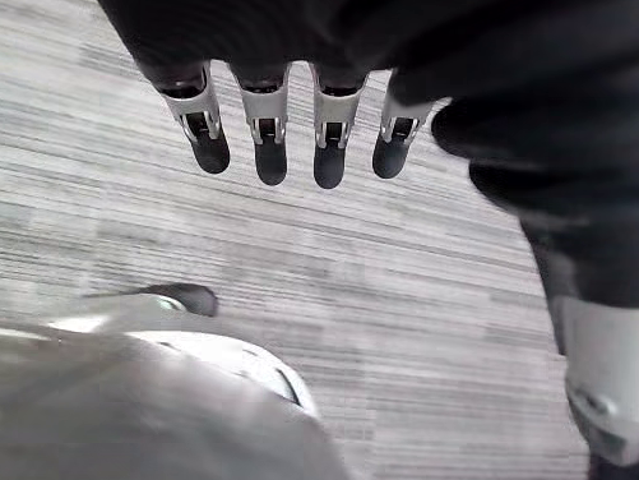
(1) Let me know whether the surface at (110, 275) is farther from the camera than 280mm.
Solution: Yes
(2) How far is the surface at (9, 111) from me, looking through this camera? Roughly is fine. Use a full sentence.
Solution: Looking through the camera, the surface at (9, 111) is about 522mm away.
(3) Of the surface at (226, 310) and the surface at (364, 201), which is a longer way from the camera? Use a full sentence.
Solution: Ranking the surface at (226, 310) and the surface at (364, 201) by depth, the farther comes out as the surface at (364, 201).
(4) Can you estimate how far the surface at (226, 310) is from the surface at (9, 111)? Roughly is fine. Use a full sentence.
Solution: From the surface at (9, 111) to the surface at (226, 310) it is 389mm.
